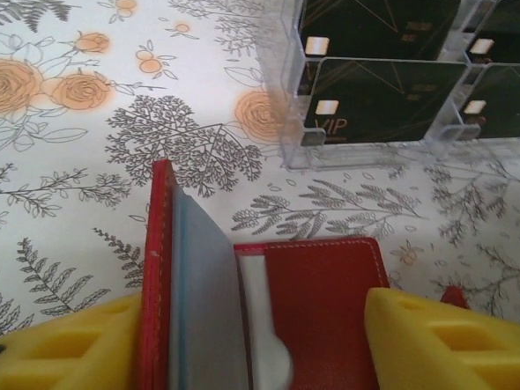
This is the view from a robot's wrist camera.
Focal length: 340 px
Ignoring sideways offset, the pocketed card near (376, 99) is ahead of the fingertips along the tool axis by 11.7 cm.
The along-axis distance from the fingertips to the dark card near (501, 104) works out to 14.1 cm.
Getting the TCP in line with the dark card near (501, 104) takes 14.8 cm to the right and 2.2 cm up.
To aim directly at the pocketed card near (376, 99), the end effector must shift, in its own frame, up.
